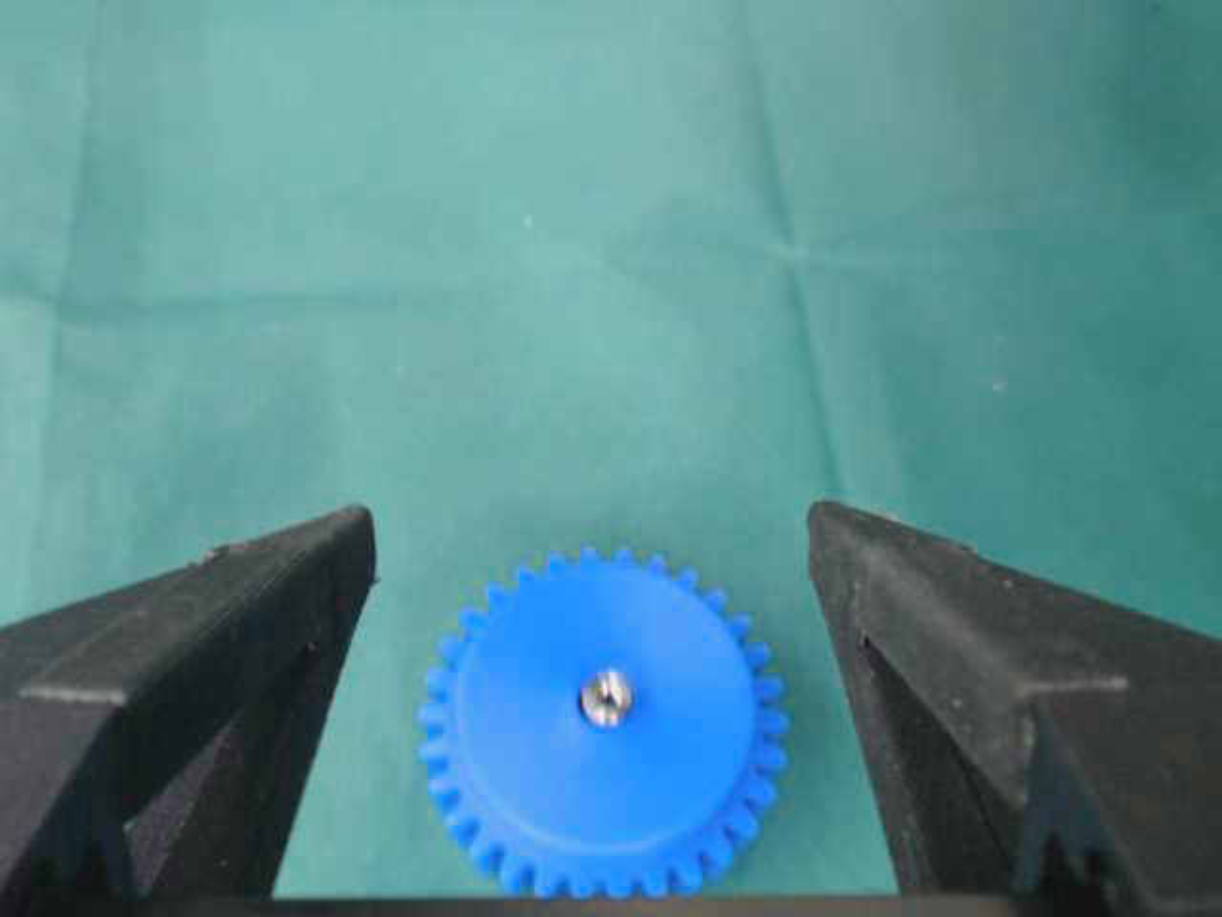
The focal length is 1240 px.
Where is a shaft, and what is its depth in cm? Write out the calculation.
Pixel: (604, 700)
Edge pixels: (587, 719), (624, 681)
Apparent size = √((624 - 587)² + (719 - 681)²) = 53 px
Physical size ≈ 1.3 cm
Depth = focal length · physical size / apparent size = 1240 · 1.3 / 53 = 30.4 cm
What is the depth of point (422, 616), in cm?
34.2
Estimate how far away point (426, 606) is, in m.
0.344
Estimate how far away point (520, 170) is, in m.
0.414
